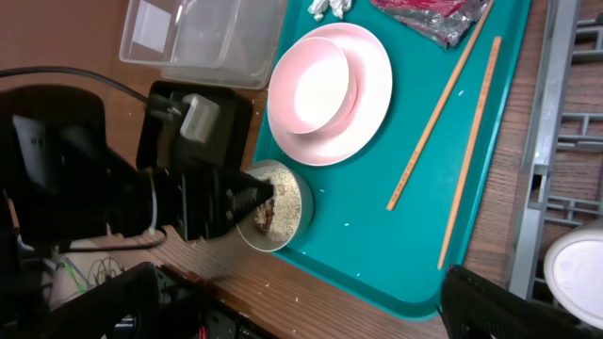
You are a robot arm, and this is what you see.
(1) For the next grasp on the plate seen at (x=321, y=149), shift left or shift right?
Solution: right
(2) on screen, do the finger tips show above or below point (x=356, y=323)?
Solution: above
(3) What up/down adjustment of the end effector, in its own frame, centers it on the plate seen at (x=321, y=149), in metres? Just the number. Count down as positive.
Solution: 0.073
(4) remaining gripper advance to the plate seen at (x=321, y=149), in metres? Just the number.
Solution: 0.303
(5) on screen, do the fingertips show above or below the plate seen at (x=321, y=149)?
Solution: below
